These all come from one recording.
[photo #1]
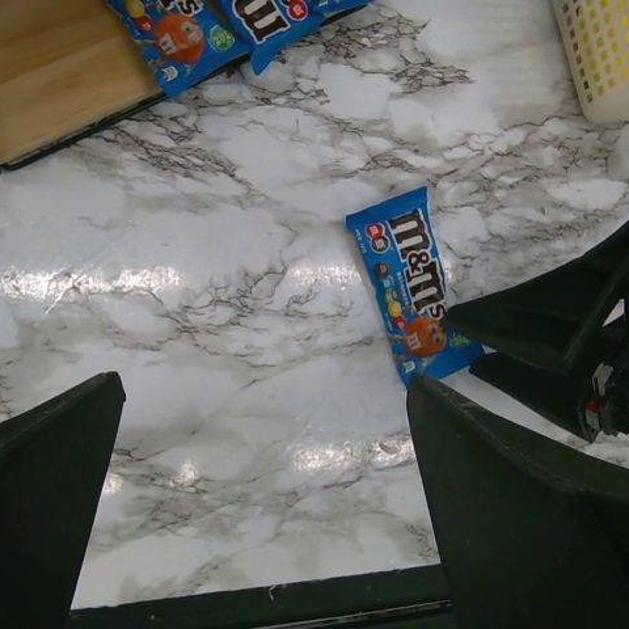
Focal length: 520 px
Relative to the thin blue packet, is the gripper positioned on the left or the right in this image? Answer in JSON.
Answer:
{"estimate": "right"}
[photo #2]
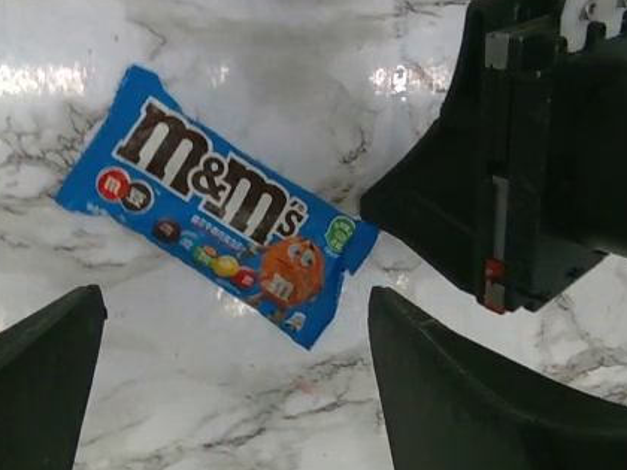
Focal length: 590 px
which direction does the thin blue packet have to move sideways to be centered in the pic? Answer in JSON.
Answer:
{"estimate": "right"}
